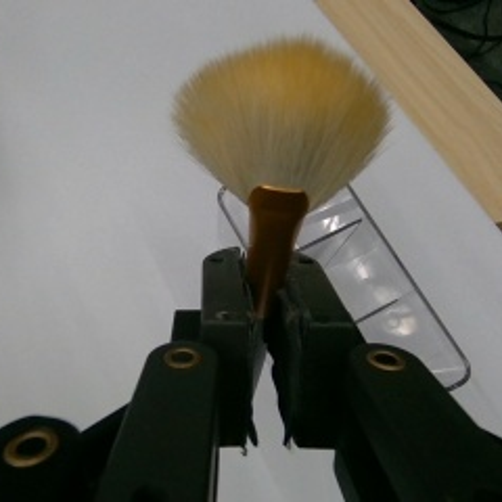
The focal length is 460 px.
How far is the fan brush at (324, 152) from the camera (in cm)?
8.0
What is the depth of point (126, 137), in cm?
34.9
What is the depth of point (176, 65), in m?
0.372
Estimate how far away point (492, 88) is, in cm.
128.8
